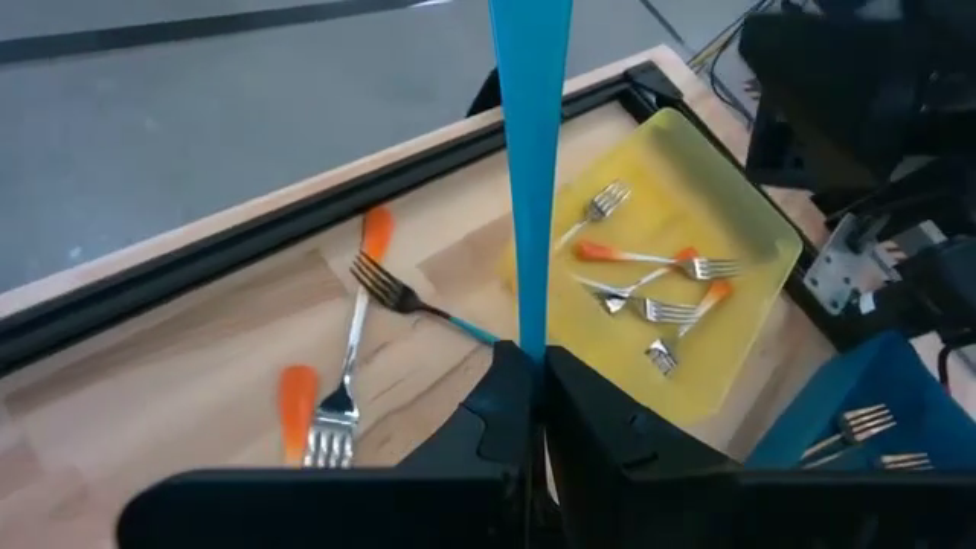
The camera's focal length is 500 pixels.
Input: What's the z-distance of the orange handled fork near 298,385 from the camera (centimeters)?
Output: About 29.1cm
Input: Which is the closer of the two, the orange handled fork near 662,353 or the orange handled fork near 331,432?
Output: The orange handled fork near 331,432
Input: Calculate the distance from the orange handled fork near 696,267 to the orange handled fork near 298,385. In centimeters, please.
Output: About 36.3cm
